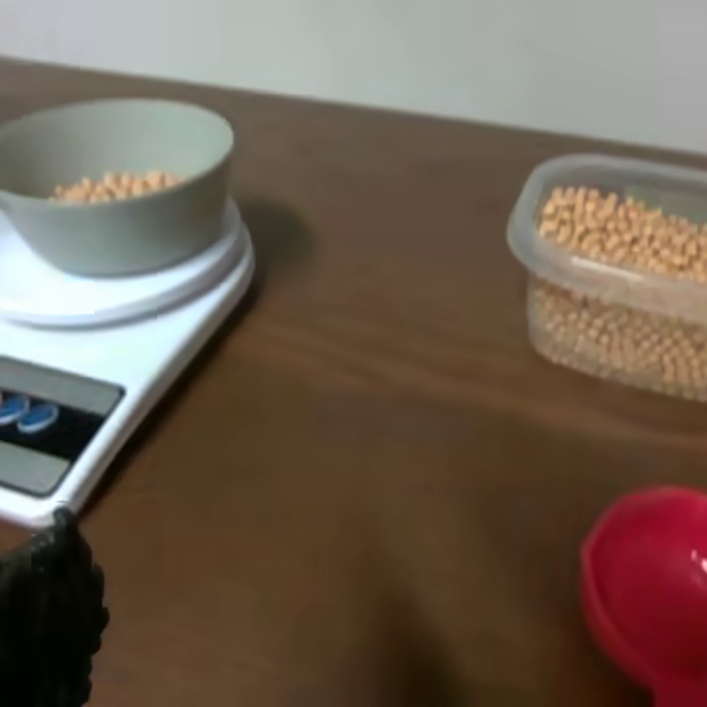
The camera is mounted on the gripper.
The straight-line distance between the gripper tips and the bowl at (x=108, y=238) is 23.7 centimeters.
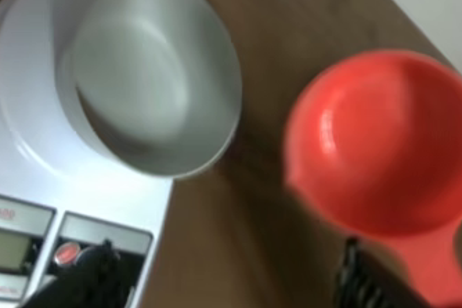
The straight-line distance between the gripper tips and the scale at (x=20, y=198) is 20.4 centimeters.
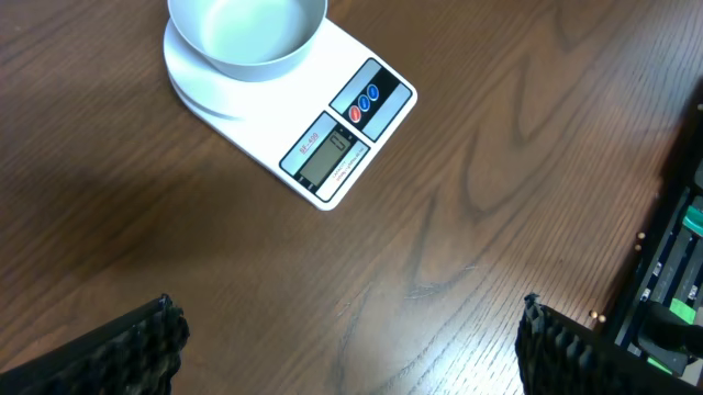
The straight-line distance between the gripper tips and the scale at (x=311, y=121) is 25.3 centimeters.
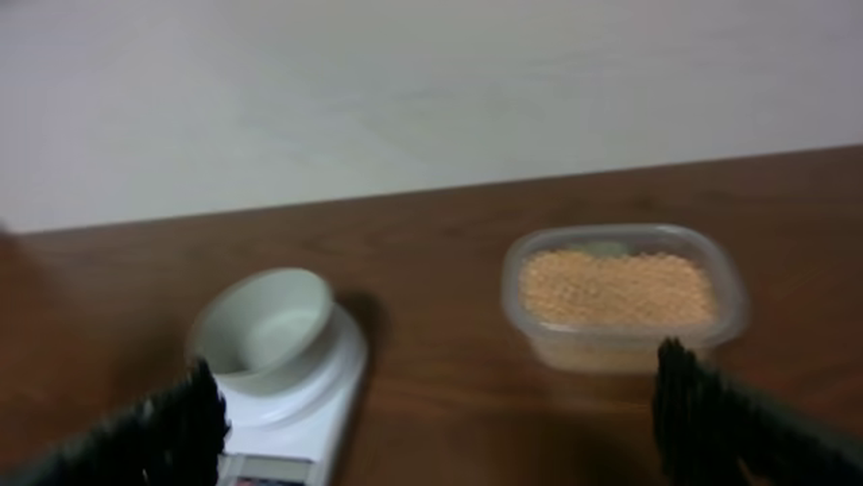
The straight-line distance between the gripper tips and the white scale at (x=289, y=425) is 30.0 centimeters.
